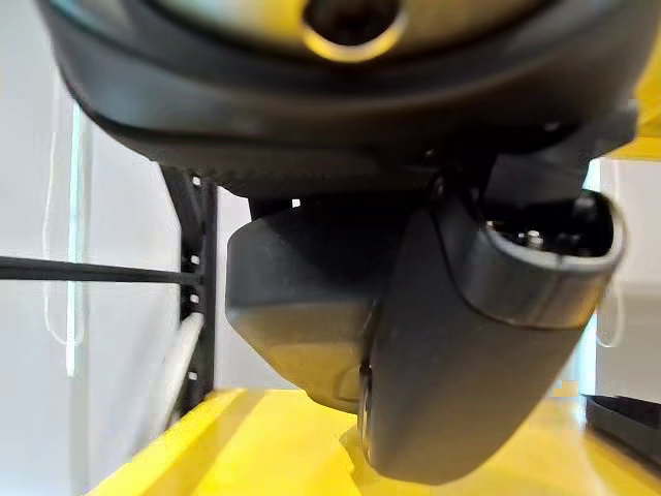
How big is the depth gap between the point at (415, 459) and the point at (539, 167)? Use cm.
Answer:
3.7
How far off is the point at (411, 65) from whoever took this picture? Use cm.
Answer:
4.6
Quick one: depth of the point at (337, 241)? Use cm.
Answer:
8.3
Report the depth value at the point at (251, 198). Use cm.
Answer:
8.7
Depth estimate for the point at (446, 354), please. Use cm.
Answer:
6.4
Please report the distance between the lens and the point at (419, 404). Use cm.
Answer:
7.5
